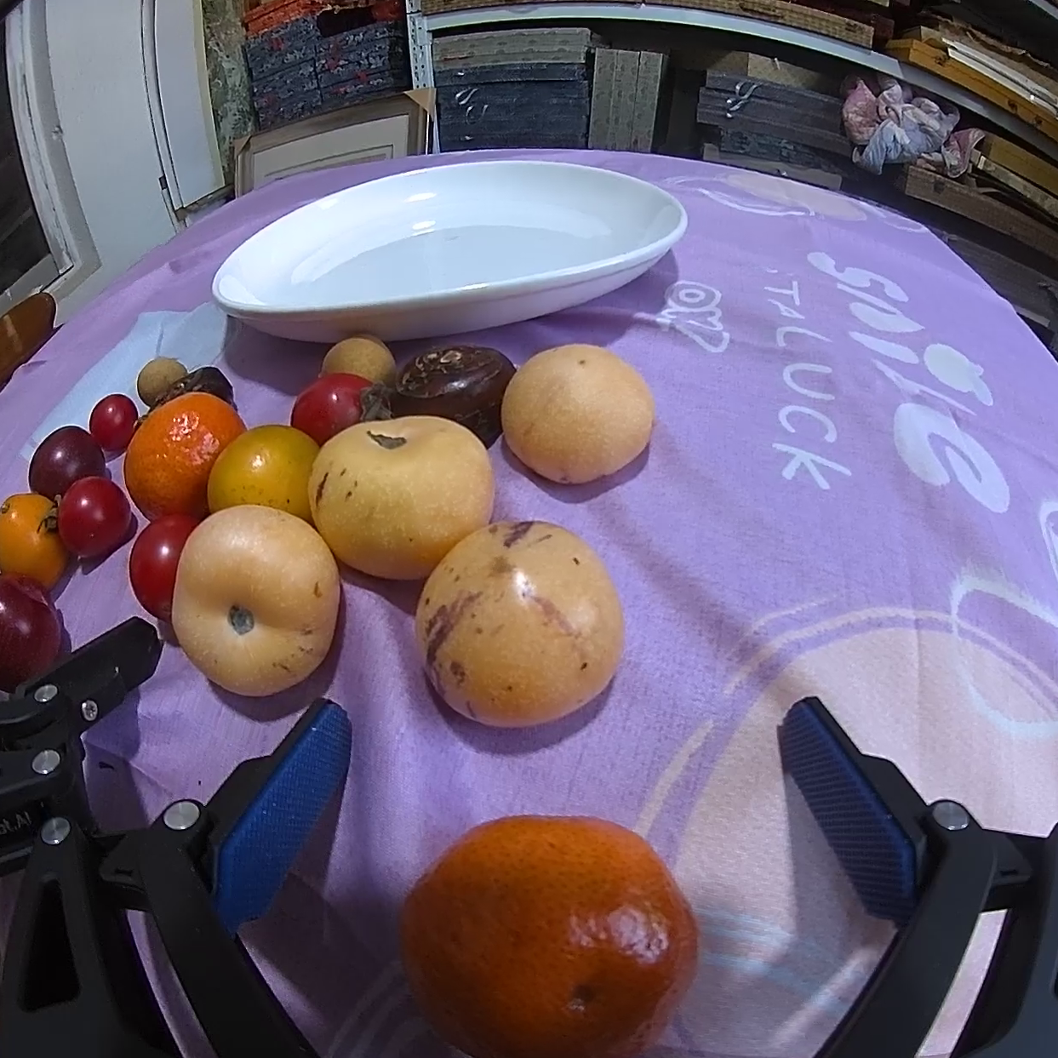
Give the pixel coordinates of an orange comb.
There isn't an orange comb in this view.
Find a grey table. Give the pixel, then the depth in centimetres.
I can't spot any grey table.
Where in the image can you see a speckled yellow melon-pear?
column 519, row 623
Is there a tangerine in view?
Yes
